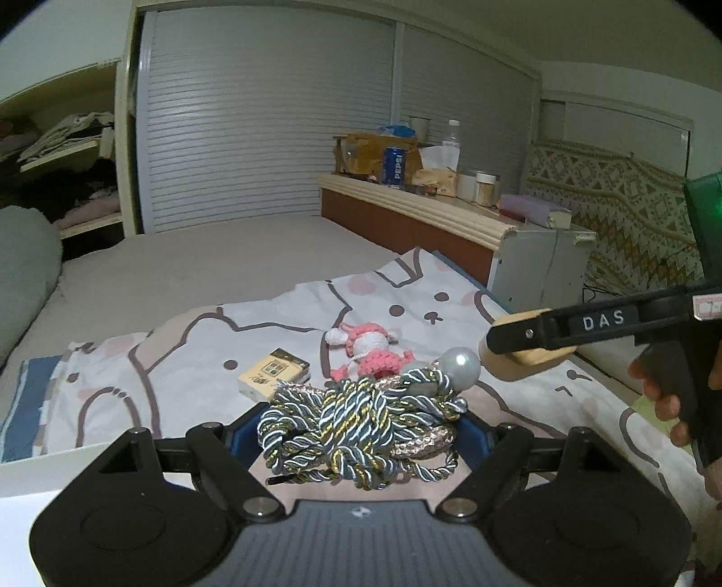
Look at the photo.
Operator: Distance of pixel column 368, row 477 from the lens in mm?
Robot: 114 millimetres
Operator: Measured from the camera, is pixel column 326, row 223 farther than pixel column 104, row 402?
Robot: Yes
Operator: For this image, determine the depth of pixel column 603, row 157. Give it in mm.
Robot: 1129 millimetres
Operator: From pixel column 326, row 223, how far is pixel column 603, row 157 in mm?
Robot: 1355 millimetres
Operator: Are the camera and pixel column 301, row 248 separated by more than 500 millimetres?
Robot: Yes
